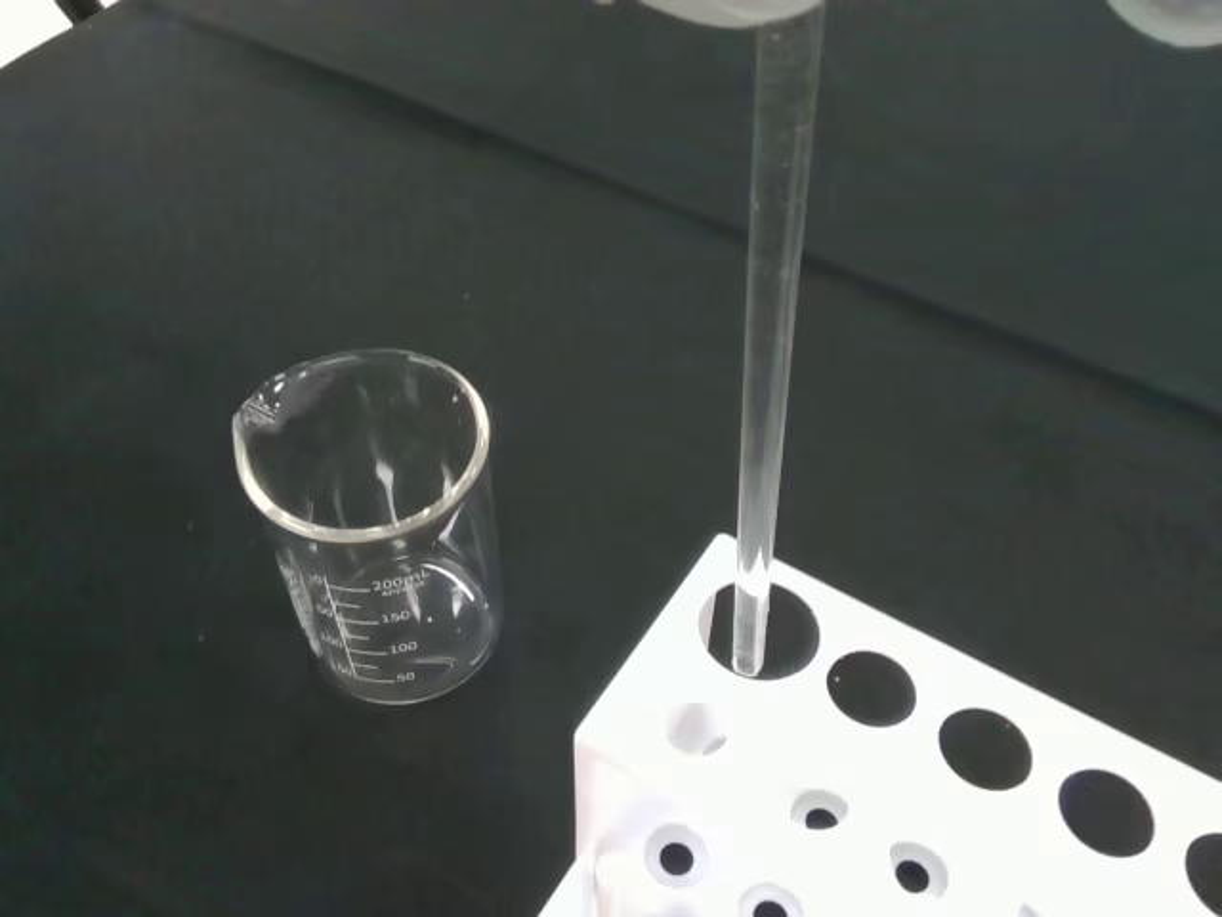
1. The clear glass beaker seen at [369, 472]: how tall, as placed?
approx. 99 mm
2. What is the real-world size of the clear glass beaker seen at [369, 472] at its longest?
approx. 114 mm
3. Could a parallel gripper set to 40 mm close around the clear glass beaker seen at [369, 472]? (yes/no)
no
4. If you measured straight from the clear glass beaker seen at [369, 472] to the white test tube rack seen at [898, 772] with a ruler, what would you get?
approx. 190 mm
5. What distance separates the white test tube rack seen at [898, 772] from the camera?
approx. 271 mm
